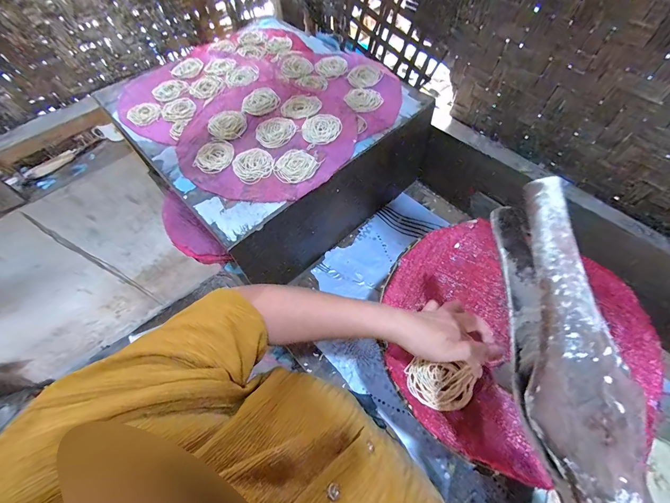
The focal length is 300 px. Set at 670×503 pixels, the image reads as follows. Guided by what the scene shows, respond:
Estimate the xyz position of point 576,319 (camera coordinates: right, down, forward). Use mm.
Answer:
(164, 46, 205)

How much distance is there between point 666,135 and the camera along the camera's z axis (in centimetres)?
52.2

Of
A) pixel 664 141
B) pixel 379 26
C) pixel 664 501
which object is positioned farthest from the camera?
pixel 379 26

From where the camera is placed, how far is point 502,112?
73.1 centimetres

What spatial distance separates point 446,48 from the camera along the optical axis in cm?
68.5

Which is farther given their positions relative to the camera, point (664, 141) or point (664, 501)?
point (664, 141)

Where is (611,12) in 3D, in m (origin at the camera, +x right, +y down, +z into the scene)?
(0.440, -0.380, 0.482)

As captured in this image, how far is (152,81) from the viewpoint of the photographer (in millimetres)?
709

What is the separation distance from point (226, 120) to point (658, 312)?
0.94 m

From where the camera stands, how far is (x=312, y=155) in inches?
22.45

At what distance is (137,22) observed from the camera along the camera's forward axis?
2.820ft

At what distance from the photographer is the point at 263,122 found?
2.028ft

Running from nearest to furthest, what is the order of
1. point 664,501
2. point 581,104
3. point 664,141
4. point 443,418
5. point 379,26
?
point 443,418 → point 664,501 → point 664,141 → point 581,104 → point 379,26

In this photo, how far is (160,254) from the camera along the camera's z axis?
4.019 feet

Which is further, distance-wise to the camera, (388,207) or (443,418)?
(388,207)

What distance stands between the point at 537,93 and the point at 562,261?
23.90 inches

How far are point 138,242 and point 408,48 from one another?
109.4 cm

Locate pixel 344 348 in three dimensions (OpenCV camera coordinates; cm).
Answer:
(2.0, 19.8, 62.0)

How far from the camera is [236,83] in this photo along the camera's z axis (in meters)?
0.70

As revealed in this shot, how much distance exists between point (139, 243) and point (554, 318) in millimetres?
1281

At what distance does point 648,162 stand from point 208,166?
82.4 centimetres

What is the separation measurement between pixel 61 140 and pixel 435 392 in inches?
44.51

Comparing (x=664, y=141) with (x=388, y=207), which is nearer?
(x=664, y=141)
